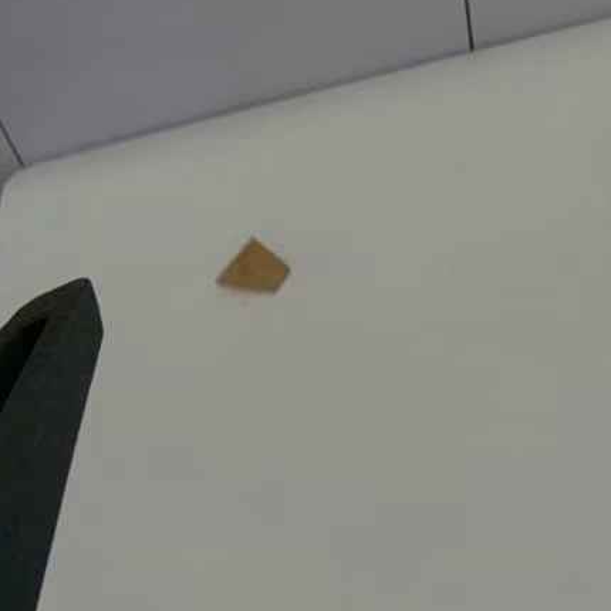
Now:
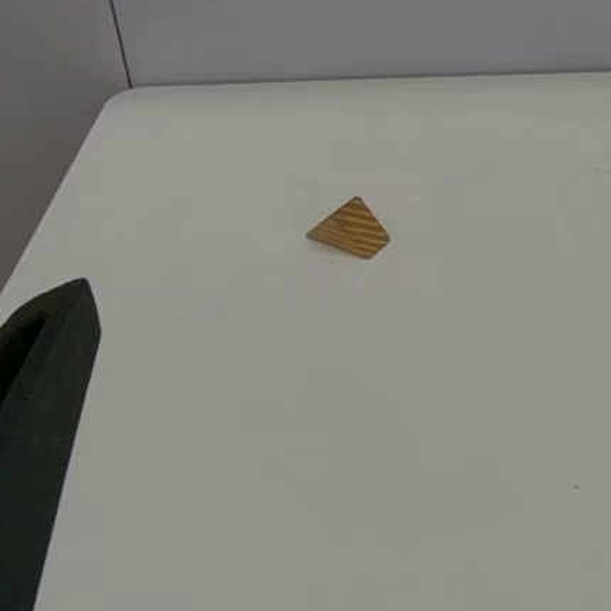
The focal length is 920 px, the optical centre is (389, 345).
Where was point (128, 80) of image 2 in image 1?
[17, 159]
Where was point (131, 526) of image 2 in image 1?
[124, 585]
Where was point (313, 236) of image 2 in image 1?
[222, 281]
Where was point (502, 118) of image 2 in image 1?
[368, 124]
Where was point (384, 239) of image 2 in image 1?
[285, 271]
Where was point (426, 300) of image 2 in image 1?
[333, 319]
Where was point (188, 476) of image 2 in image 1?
[162, 530]
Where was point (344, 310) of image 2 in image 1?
[263, 346]
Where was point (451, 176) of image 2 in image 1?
[332, 194]
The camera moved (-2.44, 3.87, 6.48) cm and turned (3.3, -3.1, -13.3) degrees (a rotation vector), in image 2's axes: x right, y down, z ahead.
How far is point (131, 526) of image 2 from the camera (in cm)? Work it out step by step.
In image 1: (124, 585)
Lens distortion: small
Corrected for the turn = (124, 585) rotated by (-3.3, 3.1, 13.3) degrees = (119, 576)
Shift in y = 576 − 526 = 50 px
Pixels from centre = 576 − 345 = 231 px
Depth = (focal length × move down − pixels from centre × move ahead) / shift = (920 × 3.87 − 231 × 6.48) / 50 = (3560.4 − 1496.88) / 50 = 2063.52 / 50 = 41.3 cm
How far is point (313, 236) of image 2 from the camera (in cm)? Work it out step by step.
In image 1: (222, 281)
Lens distortion: small
Corrected for the turn = (222, 281) rotated by (-3.3, 3.1, 13.3) degrees = (286, 303)
Shift in y = 303 − 236 = 67 px
Pixels from centre = 303 − 345 = -42 px
Depth = (focal length × move down − pixels from centre × move ahead) / shift = (920 × 3.87 − (-42) × 6.48) / 67 = (3560.4 − (-272.16)) / 67 = 3832.56 / 67 = 57.2 cm
